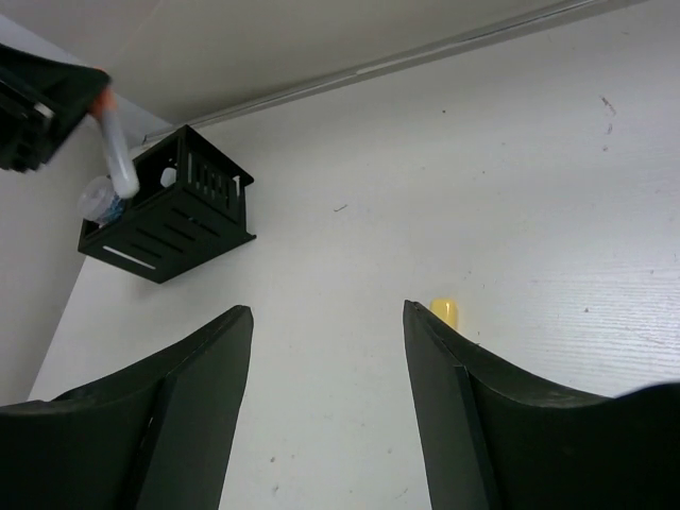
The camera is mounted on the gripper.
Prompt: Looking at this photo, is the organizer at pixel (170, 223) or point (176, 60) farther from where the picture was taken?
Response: point (176, 60)

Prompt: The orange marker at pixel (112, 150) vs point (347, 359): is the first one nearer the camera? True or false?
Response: true

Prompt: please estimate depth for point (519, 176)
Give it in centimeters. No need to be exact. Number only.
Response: 41

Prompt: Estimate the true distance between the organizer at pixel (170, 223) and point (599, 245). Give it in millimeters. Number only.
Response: 459

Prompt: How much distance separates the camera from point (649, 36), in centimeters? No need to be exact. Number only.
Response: 40

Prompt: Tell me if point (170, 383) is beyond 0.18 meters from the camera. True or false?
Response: false

